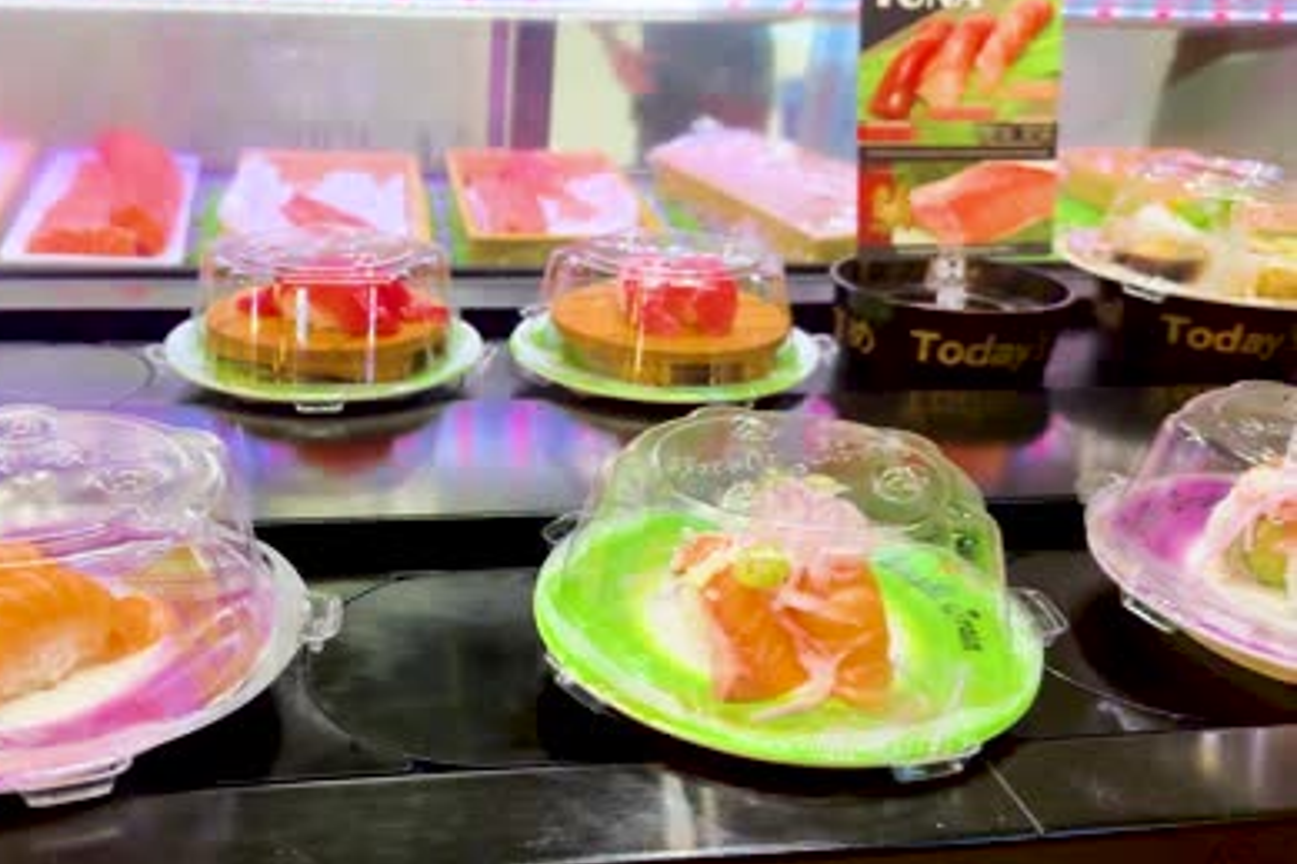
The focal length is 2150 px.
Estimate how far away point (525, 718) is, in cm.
69.6
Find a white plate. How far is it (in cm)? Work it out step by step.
Pixel: (321, 395)
Edges: (171, 368), (478, 365)
Size in pixels = sqrt((478 - 171)^2 + (368 - 365)^2) = 307 px
Actual size: about 13.3 cm
Distance = focal length * actual size / size in pixels = 2150 * 13.3 / 307 = 93.1 cm
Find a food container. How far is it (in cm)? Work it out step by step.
Pixel: (795, 598)
Edges: (555, 552), (1041, 645)
Size in pixels = sqrt((1041 - 555)^2 + (645 - 552)^2) = 495 px
Actual size: about 16.2 cm
Distance = focal length * actual size / size in pixels = 2150 * 16.2 / 495 = 70.4 cm
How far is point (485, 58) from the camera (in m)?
1.159
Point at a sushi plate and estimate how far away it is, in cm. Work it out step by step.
Pixel: (675, 688)
Edges: (535, 615), (1035, 688)
Size in pixels = sqrt((1035 - 535)^2 + (688 - 615)^2) = 505 px
Actual size: about 16.4 cm
Distance = focal length * actual size / size in pixels = 2150 * 16.4 / 505 = 69.8 cm
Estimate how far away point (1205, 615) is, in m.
0.730
